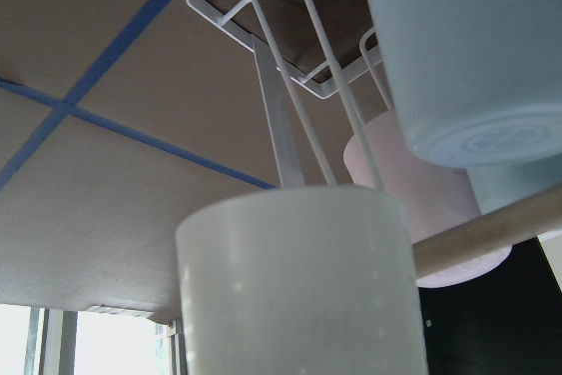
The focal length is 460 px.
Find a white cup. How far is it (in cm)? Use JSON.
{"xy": [299, 296], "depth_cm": 9.9}
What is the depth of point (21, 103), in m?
0.309
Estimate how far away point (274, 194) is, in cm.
10.6
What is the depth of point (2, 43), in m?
0.267
